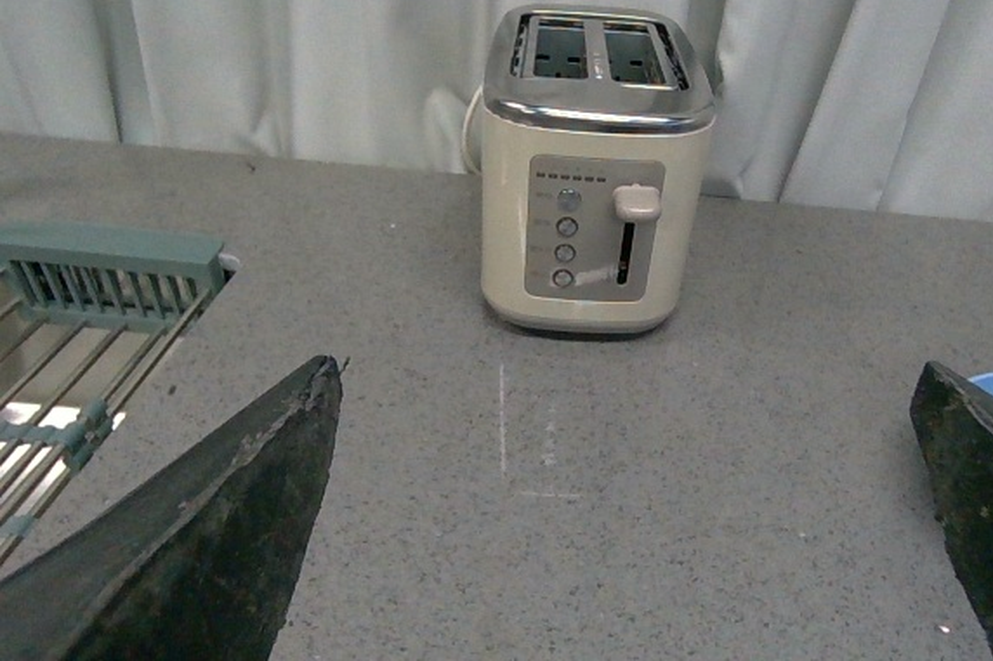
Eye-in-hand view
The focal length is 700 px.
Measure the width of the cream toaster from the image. Around 14.3 centimetres.
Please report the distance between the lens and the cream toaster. Around 43.7 centimetres.
